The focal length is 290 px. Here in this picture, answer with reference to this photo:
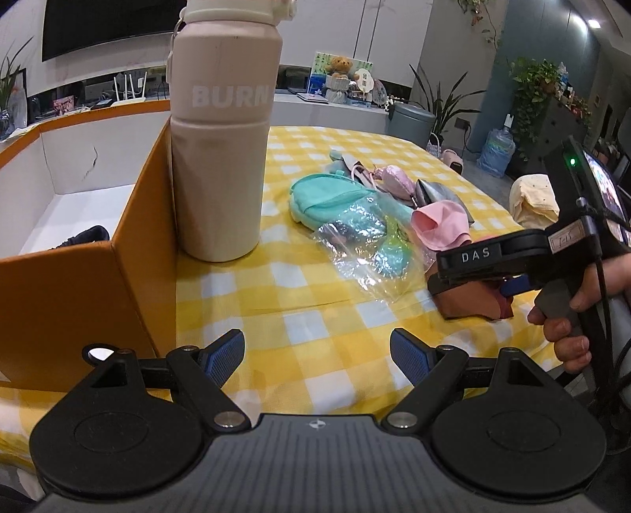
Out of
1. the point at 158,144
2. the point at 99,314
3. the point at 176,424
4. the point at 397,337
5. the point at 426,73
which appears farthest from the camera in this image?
the point at 426,73

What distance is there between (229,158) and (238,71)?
0.06 m

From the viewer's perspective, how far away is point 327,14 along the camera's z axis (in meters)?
1.23

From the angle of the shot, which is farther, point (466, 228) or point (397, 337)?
point (466, 228)

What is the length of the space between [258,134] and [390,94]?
1902mm

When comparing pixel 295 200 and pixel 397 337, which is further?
pixel 295 200

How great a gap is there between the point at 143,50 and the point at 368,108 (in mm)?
1324

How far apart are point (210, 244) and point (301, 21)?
1657 millimetres

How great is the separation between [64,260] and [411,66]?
2.10 m

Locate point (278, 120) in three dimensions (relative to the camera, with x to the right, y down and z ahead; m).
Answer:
(-0.195, -0.732, 1.381)

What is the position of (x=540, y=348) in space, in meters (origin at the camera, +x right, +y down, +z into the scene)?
(0.254, 0.096, 0.253)

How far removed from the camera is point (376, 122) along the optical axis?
1539 mm

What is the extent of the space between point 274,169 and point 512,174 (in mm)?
2706

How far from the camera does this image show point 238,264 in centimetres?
25.0

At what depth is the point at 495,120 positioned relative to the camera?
2032 mm

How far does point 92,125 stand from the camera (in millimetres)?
249

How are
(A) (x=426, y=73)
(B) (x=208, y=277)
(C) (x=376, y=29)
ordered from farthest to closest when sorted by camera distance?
(A) (x=426, y=73)
(C) (x=376, y=29)
(B) (x=208, y=277)

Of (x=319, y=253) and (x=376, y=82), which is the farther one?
(x=376, y=82)

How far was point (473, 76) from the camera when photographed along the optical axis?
1704 millimetres

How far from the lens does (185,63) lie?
0.14m

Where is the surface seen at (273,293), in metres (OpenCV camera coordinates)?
(-0.033, 0.023, 0.231)

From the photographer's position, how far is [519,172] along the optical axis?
217.0 centimetres

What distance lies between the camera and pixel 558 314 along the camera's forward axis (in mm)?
152
